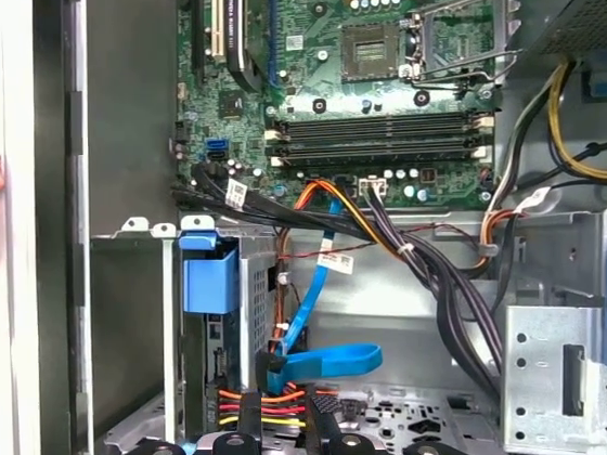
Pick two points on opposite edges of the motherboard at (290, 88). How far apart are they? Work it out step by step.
Physical span ≈ 24.7 cm
Endpoints: (177, 83), (498, 98)
Span in the image = sqrt((498 - 177)^2 + (98 - 83)^2) = 321 px
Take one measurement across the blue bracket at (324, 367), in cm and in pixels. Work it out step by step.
Physical span ≈ 1.2 cm
Endpoints: (320, 349), (327, 378)
Span in the image = sqrt((327 - 320)^2 + (378 - 349)^2) = 30 px
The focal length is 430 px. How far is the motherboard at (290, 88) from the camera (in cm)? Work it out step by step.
Depth = focal length * physical span / span in the image = 430 * 24.7 / 321 = 33.1 cm
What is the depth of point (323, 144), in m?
0.331
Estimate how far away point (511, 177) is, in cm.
29.8
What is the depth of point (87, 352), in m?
0.219
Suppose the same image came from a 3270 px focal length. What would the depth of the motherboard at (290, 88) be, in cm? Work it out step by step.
Depth = focal length * physical span / span in the image = 3270 * 24.7 / 321 = 251.6 cm
